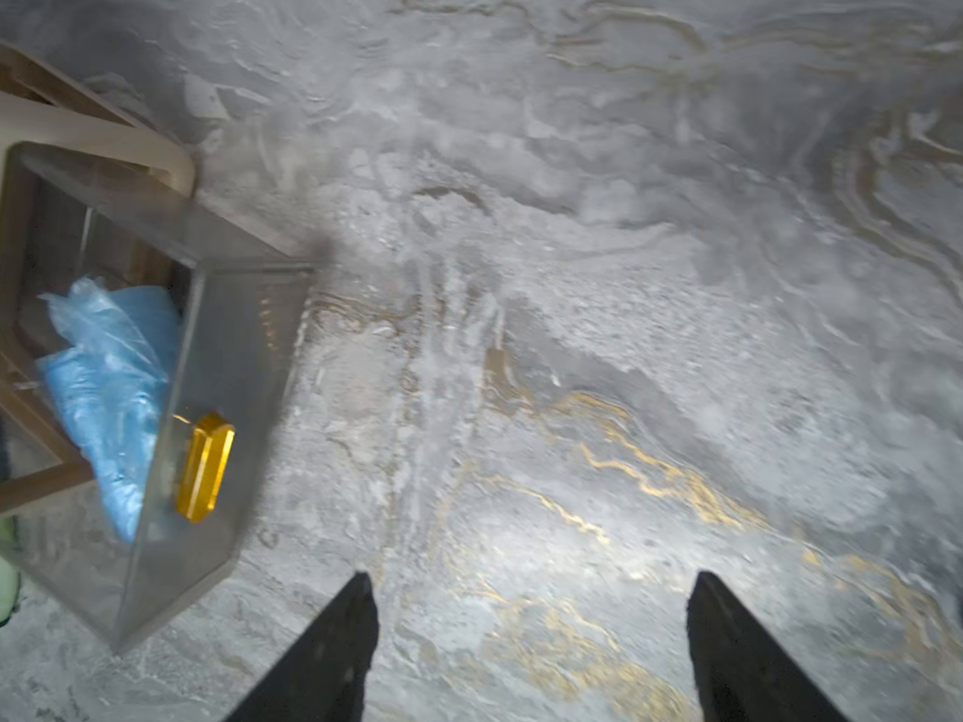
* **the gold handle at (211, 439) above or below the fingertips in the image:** Above.
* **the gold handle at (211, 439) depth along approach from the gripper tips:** 10.2cm.
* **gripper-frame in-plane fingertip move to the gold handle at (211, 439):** 14.5cm left, 4.2cm down.
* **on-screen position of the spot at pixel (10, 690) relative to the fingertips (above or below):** Below.
